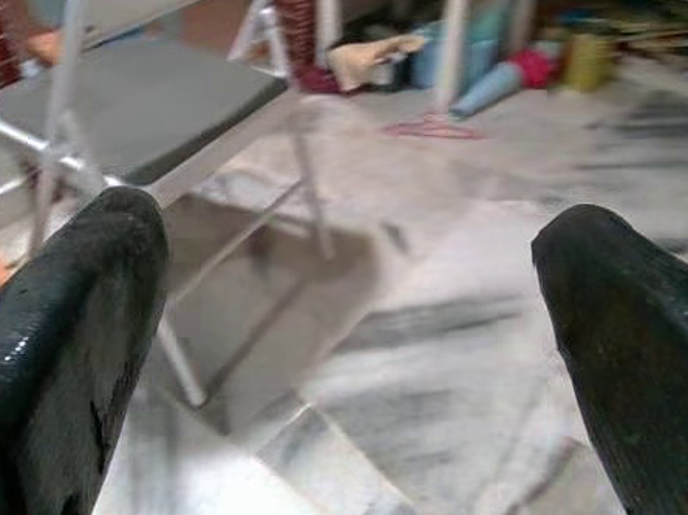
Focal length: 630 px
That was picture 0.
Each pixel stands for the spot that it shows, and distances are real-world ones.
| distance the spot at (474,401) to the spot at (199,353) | 17.5 inches |
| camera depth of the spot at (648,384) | 3.0 inches |
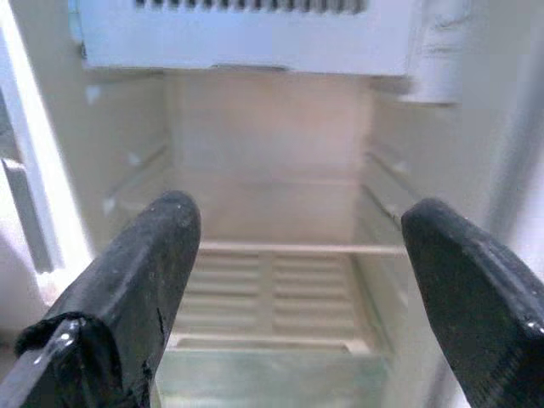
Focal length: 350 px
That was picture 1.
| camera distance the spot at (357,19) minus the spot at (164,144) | -9.9 inches |
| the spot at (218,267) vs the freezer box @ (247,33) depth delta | 11.5 inches |
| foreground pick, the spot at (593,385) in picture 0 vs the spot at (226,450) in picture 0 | The spot at (593,385) in picture 0 |
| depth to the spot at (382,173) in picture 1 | 21.3 inches |
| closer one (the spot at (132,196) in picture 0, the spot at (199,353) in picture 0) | The spot at (132,196) in picture 0 |
